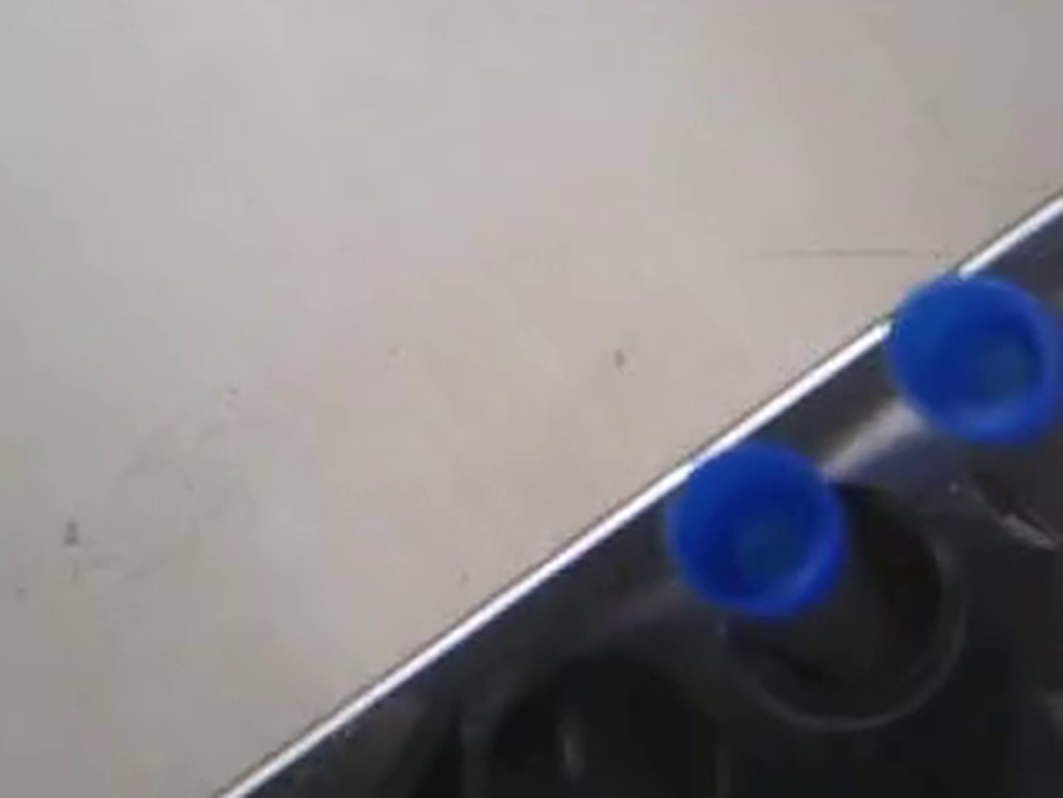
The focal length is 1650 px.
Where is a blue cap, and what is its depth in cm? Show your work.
Position in the image: (752, 518)
Edge pixels: (756, 444), (756, 618)
Apparent size = 618 − 444 = 174 px
Physical size ≈ 1.2 cm
Distance = focal length × physical size / apparent size = 1650 × 1.2 / 174 = 11.4 cm
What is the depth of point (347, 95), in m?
0.246
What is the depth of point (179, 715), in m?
0.234
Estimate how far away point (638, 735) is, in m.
0.148
